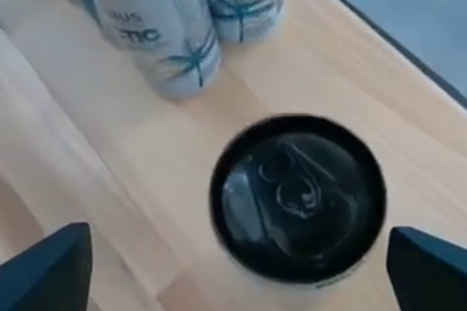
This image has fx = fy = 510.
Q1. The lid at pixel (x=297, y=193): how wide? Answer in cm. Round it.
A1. 5 cm

